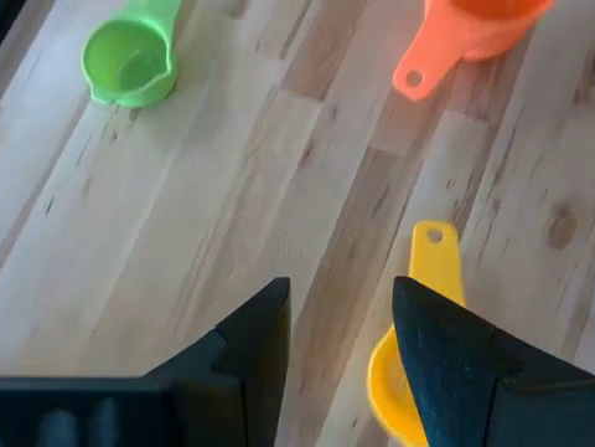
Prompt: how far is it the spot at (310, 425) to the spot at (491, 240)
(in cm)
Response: The distance is about 18.2 centimetres.

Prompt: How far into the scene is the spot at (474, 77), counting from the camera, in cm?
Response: Roughly 30.9 centimetres from the viewpoint.

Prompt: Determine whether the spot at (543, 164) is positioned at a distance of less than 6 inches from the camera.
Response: nope

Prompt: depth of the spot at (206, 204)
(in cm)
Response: It's roughly 30.7 centimetres from the lens.

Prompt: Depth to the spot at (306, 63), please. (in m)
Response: 0.322 metres from the camera.

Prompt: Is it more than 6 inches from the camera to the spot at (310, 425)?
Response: yep

